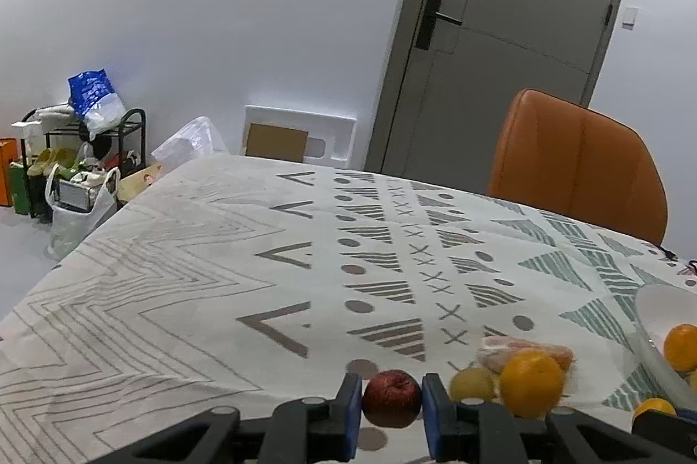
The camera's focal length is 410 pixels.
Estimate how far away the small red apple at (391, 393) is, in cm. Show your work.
True size ~ 1.9 cm
Edge pixels: (391, 370), (391, 427)
Size in pixels = 427 - 370 = 57 px
Distance from the camera = focal length * true size / size in pixels = 410 * 1.9 / 57 = 13.7 cm
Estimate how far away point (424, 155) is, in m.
1.689
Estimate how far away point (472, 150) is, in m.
1.689
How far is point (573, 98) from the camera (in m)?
1.573
